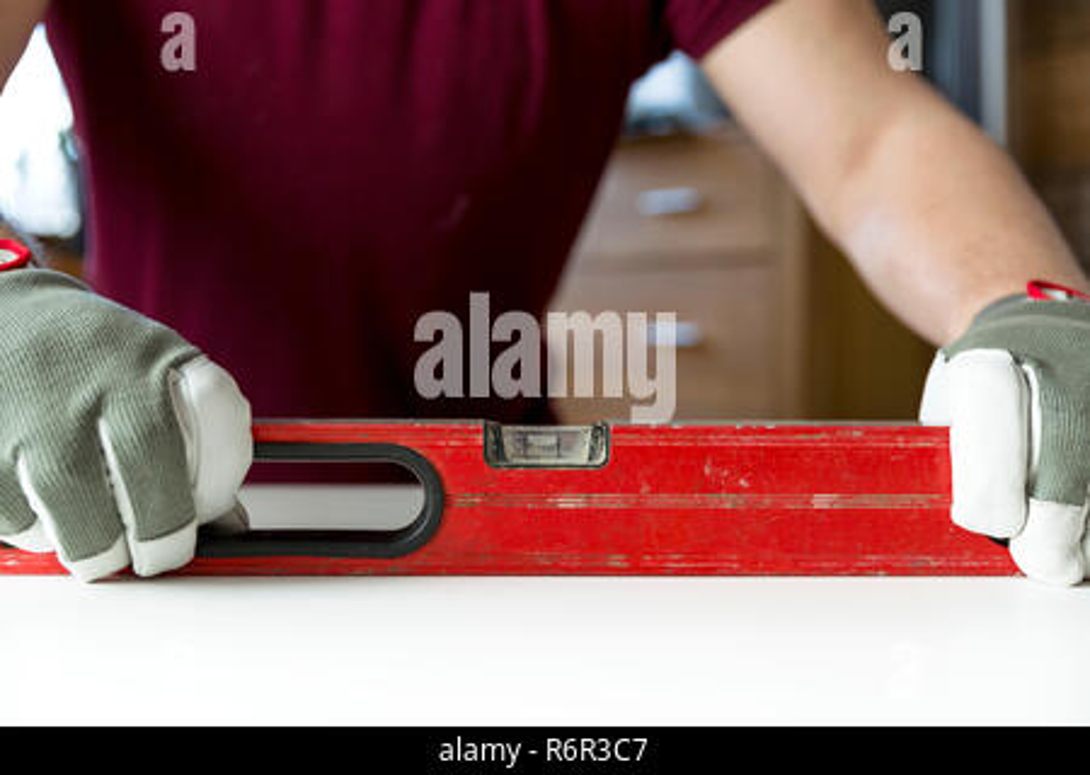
Q1. Is the black handle grip on level nearer the camera than the drawer handle located at (669, 202) is? Reply YES or NO.
A1. YES

Q2. Is the spot at pixel (279, 219) nearer the camera than the wooden drawer located at (706, 359) is? Reply YES or NO.
A2. YES

Q3. Is the spot at pixel (287, 303) nearer the camera than the spot at pixel (618, 536) is? Reply YES or NO.
A3. NO

Q4. How far back from the lens is the spot at pixel (1081, 352)? (in inches)
A4. Approx. 26 inches

Q5. In three-dimensional space, how far apart are the wooden drawer located at (706, 359) and the drawer handle located at (669, 202)? (in inches)
A5. Approx. 6 inches

